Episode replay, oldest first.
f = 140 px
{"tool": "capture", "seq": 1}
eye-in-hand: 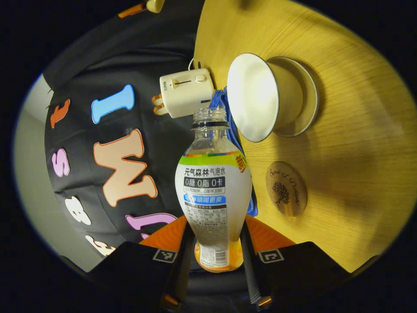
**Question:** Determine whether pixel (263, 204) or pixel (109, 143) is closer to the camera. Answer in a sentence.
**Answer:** It's pixel (263, 204).

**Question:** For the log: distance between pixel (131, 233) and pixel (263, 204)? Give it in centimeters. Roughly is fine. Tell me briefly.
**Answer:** roughly 75 cm

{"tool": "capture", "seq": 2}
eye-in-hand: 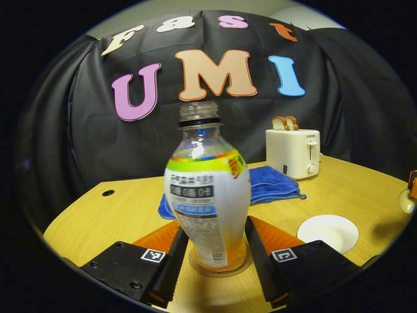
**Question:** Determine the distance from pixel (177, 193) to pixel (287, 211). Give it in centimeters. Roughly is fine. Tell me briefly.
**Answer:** 24 cm or so.

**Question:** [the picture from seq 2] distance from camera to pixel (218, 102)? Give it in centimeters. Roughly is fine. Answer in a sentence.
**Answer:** Its depth is about 57 cm.

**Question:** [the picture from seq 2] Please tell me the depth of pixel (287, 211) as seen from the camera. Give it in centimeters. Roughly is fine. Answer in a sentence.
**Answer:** Pixel (287, 211) sits about 22 cm away.

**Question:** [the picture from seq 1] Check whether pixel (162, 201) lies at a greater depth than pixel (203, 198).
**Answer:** Yes.

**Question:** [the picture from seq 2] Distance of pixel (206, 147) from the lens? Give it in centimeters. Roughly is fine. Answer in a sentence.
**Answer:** It's about 8 cm away.

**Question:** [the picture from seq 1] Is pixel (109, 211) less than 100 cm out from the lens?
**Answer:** Yes.

